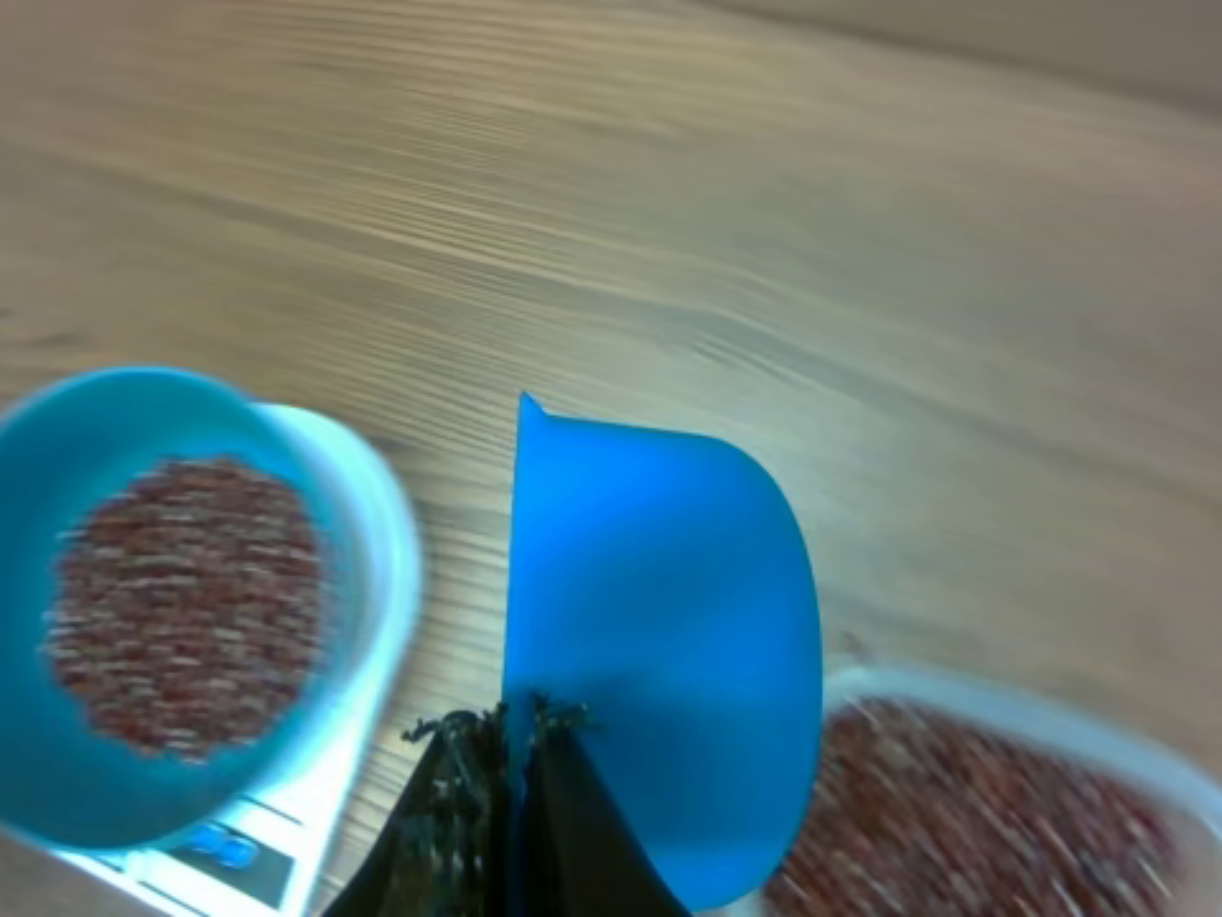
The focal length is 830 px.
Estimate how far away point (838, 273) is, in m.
0.371
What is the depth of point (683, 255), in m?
0.384
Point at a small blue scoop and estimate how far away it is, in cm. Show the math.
Position in the image: (663, 602)
Edges: (507, 646), (820, 663)
Span in the image = √((820 − 507)² + (663 − 646)²) = 313 px
Actual span ≈ 4.0 cm
Depth = focal length × actual span ÷ span in the image = 830 × 4.0 ÷ 313 = 10.6 cm
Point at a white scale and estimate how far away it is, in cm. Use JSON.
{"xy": [243, 869], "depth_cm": 34.6}
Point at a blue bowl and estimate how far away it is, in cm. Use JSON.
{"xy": [90, 798], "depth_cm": 30.4}
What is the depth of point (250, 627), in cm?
32.6
